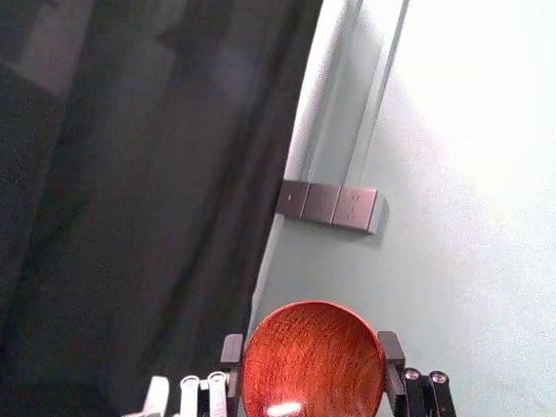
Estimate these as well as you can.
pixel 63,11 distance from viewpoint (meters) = 0.685
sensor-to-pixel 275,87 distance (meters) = 0.921
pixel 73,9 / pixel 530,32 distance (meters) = 0.826
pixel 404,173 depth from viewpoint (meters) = 0.778
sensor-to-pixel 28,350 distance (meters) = 0.730
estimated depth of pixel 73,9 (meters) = 0.693
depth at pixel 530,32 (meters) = 0.680
